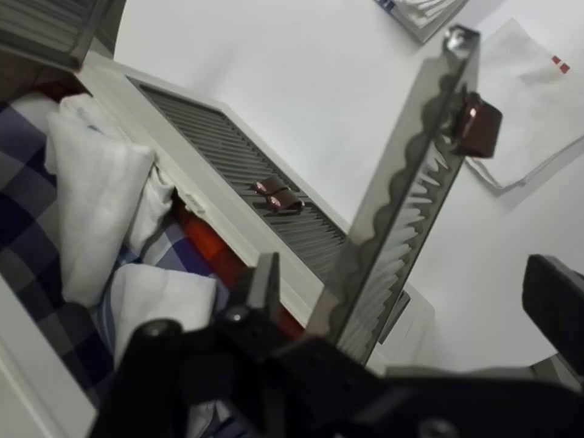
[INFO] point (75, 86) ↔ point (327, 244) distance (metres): 0.31
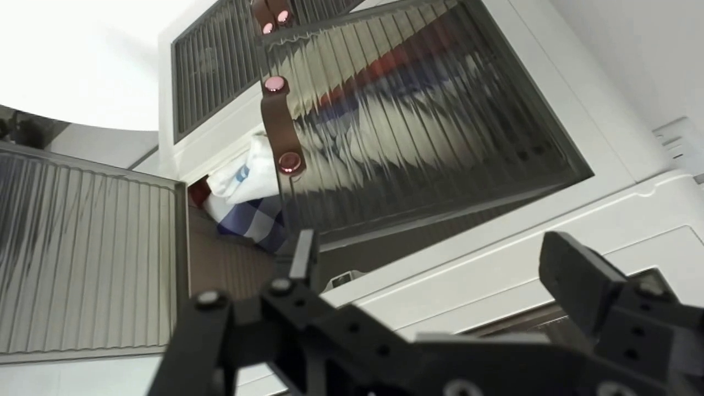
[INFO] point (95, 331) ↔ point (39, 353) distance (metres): 0.04
